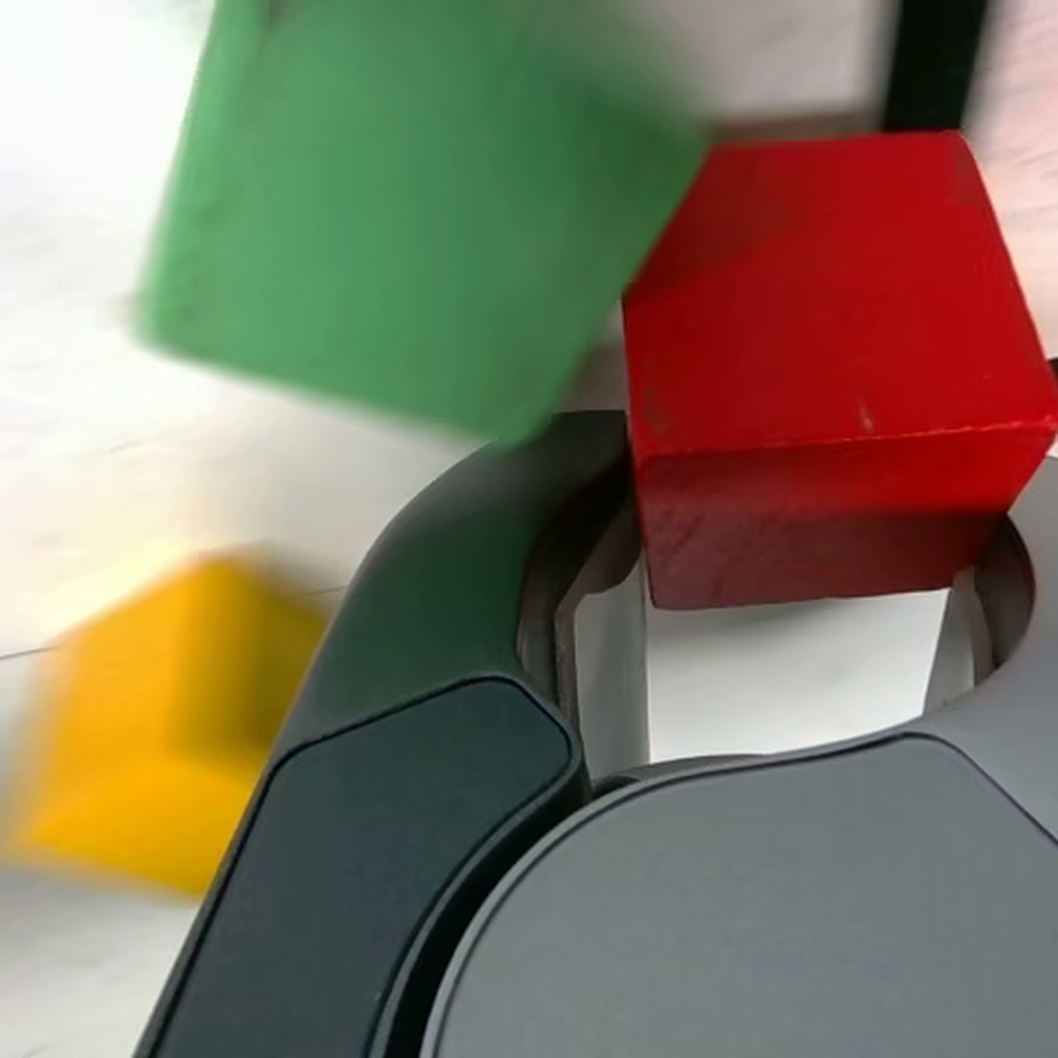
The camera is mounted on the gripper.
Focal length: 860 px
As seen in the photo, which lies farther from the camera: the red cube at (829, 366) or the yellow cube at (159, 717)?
yellow cube
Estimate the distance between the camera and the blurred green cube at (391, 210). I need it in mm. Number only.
76
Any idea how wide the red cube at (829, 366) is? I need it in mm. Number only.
39
